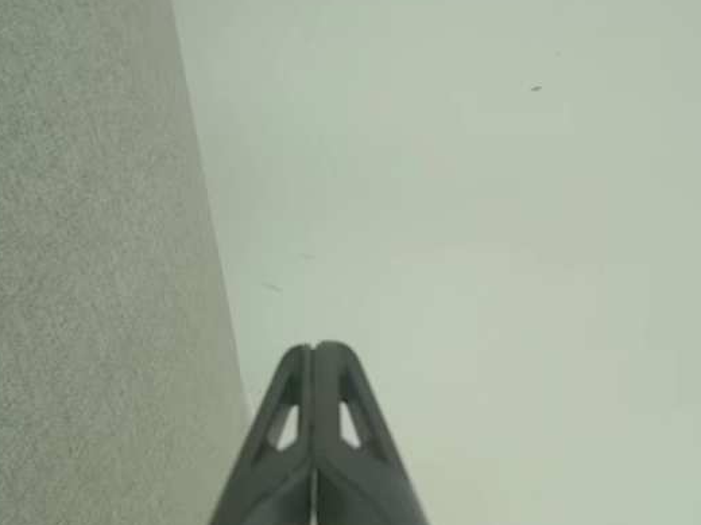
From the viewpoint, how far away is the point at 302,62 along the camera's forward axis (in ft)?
1.702

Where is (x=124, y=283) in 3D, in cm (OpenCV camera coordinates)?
(-11.5, 1.1, 32.8)

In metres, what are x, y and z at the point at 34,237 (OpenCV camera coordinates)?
(-0.123, -0.010, 0.248)

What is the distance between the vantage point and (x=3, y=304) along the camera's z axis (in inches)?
8.69

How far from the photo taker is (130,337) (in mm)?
329

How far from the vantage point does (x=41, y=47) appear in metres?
0.273

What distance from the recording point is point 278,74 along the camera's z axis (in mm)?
524

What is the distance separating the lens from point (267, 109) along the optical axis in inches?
20.88

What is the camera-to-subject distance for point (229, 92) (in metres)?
0.535

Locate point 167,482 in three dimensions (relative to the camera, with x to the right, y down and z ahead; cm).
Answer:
(-10.6, 12.8, 35.9)

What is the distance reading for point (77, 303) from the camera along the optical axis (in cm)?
27.8

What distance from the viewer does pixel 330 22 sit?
0.509 m
